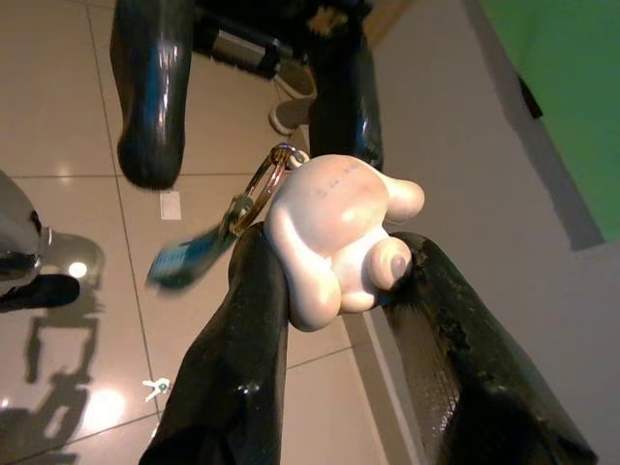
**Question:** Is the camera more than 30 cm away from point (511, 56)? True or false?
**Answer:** True.

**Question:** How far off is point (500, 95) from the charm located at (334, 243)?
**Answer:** 76.2 cm.

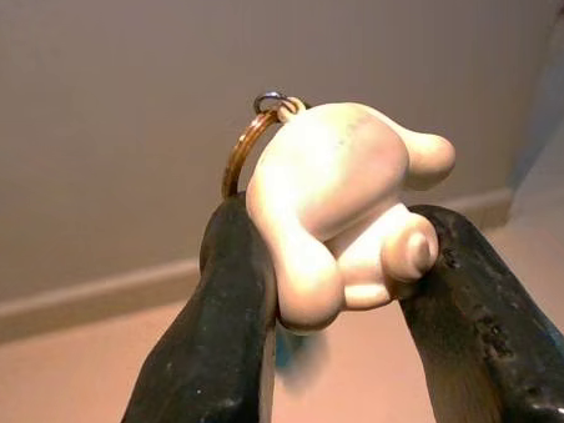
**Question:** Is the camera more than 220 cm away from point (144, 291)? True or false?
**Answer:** False.

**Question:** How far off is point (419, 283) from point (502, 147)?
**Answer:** 90.2 cm.

